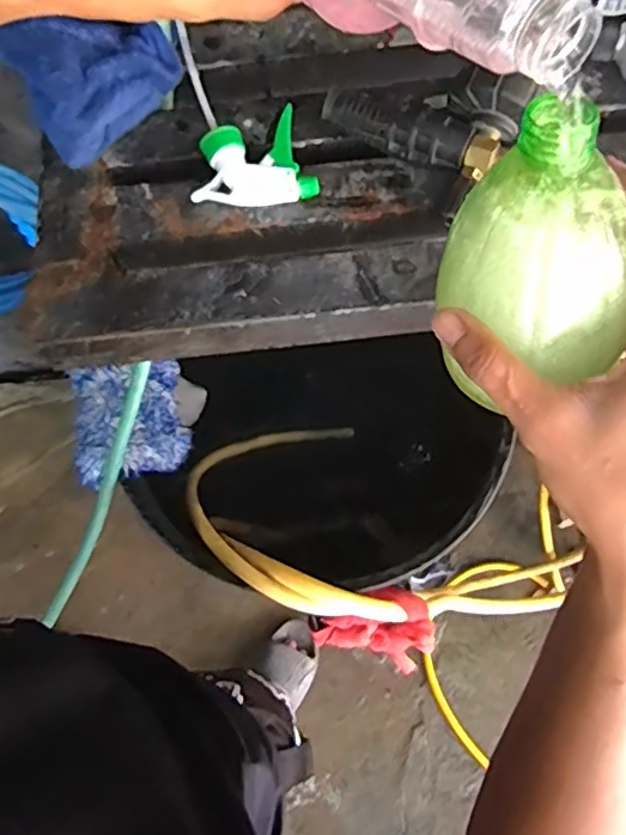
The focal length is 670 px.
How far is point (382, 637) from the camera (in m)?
0.818
